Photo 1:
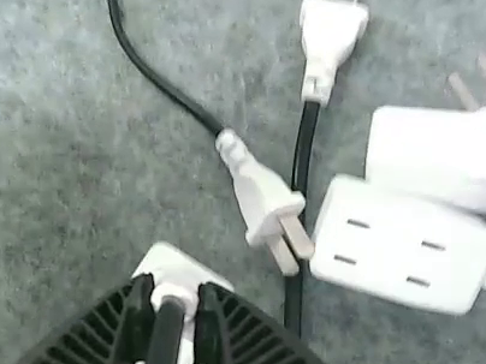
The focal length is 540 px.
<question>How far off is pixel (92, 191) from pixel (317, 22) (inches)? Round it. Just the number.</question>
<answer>4</answer>
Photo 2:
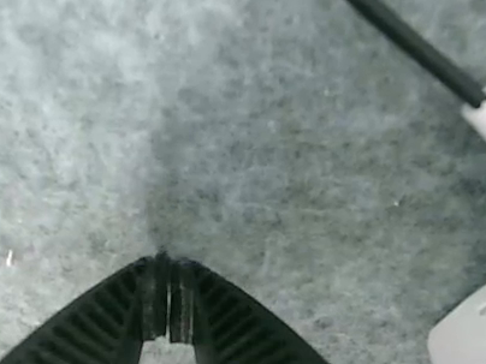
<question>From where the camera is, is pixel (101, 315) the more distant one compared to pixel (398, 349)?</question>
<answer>nope</answer>
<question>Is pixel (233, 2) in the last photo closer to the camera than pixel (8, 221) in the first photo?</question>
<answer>yep</answer>
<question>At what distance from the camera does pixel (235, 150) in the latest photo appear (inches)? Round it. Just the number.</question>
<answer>4</answer>
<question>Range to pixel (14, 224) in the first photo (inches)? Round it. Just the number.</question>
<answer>8</answer>
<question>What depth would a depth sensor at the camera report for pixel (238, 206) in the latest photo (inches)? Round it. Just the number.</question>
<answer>5</answer>
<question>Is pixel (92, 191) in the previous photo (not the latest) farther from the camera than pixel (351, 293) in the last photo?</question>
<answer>yep</answer>
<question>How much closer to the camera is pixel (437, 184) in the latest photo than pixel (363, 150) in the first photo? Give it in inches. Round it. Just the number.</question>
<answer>3</answer>
